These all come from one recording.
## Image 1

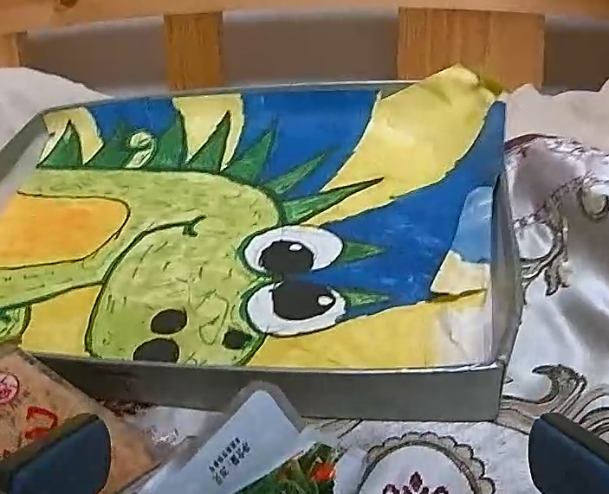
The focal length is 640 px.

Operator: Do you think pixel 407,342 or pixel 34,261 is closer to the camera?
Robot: pixel 407,342
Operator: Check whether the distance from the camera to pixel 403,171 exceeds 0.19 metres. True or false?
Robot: true
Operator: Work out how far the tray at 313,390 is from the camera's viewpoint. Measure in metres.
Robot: ~0.247 metres
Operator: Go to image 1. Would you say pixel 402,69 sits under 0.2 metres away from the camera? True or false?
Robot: false
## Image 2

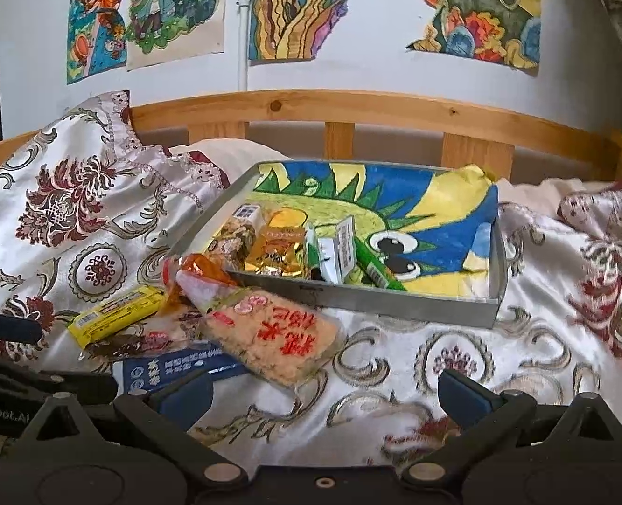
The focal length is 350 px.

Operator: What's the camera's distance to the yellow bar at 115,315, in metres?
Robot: ~0.285 metres
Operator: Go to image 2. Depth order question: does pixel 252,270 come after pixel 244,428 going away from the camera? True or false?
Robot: true
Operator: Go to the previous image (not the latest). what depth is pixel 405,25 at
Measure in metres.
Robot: ~0.465 metres
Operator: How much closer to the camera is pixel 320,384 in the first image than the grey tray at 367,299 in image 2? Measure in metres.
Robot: 0.043 metres
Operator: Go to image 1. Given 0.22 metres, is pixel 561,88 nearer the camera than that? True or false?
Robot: false
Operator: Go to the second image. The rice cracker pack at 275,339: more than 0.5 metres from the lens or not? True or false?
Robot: false
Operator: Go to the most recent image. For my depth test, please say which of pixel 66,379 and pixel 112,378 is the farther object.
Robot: pixel 112,378
